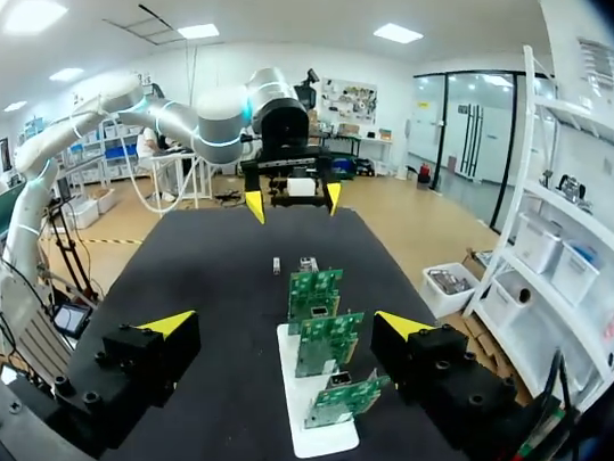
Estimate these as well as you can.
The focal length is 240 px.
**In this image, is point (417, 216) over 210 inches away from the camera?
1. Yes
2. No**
2

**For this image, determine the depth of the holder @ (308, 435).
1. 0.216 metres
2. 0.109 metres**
1

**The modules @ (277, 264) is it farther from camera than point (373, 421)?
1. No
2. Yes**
2

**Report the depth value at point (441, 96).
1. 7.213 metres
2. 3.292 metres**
2

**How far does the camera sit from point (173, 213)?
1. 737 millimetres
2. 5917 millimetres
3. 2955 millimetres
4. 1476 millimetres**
1

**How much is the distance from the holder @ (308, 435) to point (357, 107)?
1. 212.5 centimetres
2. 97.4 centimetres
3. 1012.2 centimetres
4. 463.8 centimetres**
4

